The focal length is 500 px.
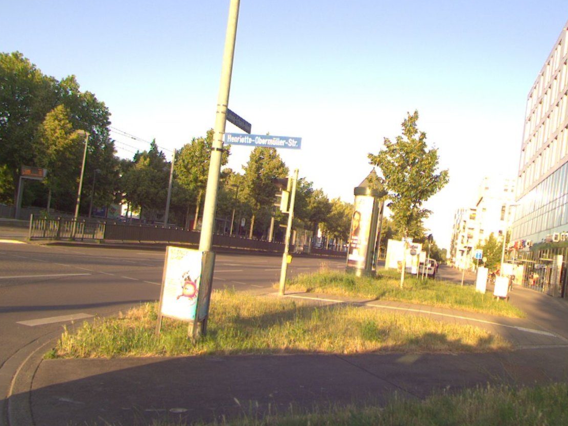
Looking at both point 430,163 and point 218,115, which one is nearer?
point 218,115

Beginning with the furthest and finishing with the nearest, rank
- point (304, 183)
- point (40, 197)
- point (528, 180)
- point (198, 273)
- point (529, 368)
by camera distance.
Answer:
point (40, 197)
point (528, 180)
point (304, 183)
point (529, 368)
point (198, 273)

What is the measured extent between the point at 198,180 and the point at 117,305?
25.4 m

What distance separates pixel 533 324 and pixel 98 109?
5896 centimetres

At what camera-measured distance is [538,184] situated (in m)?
52.4

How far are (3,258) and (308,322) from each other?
777 cm

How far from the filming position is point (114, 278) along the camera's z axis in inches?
469

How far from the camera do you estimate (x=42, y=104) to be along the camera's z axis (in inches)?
1958

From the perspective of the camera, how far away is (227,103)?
6955 millimetres

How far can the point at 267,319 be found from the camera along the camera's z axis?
27.9 ft

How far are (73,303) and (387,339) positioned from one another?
5.04 m

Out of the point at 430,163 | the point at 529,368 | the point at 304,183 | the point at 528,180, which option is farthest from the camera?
the point at 528,180

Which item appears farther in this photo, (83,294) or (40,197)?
(40,197)

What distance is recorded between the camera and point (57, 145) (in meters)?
36.4

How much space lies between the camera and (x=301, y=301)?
11187 mm

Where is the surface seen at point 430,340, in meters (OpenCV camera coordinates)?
(2.50, 2.10, 8.31)

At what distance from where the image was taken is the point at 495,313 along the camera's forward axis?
603 inches

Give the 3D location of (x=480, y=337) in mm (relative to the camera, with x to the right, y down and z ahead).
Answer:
(3776, 2290, 9288)

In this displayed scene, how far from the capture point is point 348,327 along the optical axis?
868 cm

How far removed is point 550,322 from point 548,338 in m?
5.83

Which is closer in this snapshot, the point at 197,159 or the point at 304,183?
the point at 197,159

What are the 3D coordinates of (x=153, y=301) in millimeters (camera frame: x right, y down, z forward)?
(-2318, 1538, 9152)

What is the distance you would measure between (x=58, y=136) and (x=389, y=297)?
29.5 m
